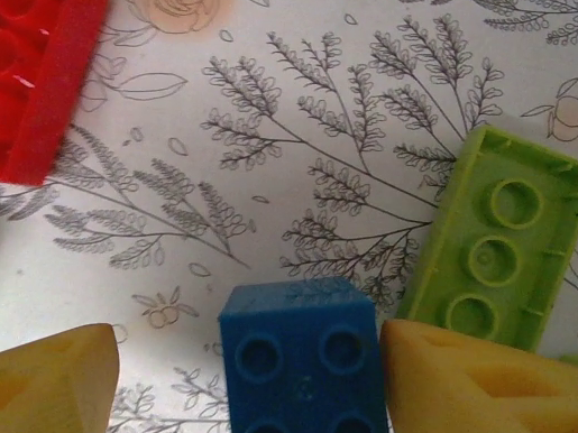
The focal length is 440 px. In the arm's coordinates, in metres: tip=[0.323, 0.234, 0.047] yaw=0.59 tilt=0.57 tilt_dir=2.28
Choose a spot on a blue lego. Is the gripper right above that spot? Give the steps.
Blue lego: pixel (301, 349)
Spot straight below the gripper: (249, 344)
Offset right in the picture: about 0.011 m
Offset up in the picture: about 0.001 m
Picture right, in the arm's axes = (cos(yaw), sin(yaw)) = (cos(0.59), sin(0.59)) = (0.831, 0.556)
Picture up, in the arm's axes = (-sin(yaw), cos(yaw)) = (-0.556, 0.831)
Move = offset right * picture right + offset up * picture up = 0.011 * (0.831, 0.556) + 0.001 * (-0.556, 0.831) = (0.009, 0.007) m
New position = tip + move = (0.323, 0.234) + (0.009, 0.007) = (0.332, 0.241) m
Distance to move = sqrt(0.009^2 + 0.007^2) = 0.011 m
Lined up (within 0.02 m)? 0.011 < 0.02, so yes
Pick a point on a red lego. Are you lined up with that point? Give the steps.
Red lego: pixel (1, 85)
Spot straight below the gripper: (249, 344)
Offset right in the picture: about -0.065 m
Offset up in the picture: about 0.064 m
Picture right, in the arm's axes = (cos(yaw), sin(yaw)) = (cos(0.59), sin(0.59)) = (0.831, 0.556)
Picture up, in the arm's axes = (-sin(yaw), cos(yaw)) = (-0.556, 0.831)
Move = offset right * picture right + offset up * picture up = -0.065 * (0.831, 0.556) + 0.064 * (-0.556, 0.831) = (-0.090, 0.017) m
New position = tip + move = (0.323, 0.234) + (-0.090, 0.017) = (0.233, 0.251) m
Distance to move = sqrt((-0.090)^2 + 0.017^2) = 0.092 m
Lined up (within 0.02 m)? 0.092 >= 0.02, so no
